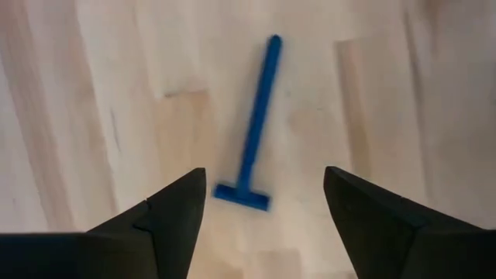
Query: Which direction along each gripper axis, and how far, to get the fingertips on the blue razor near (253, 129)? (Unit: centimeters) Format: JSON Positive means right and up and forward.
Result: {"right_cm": -0.6, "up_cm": 0.1, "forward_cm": 7.0}
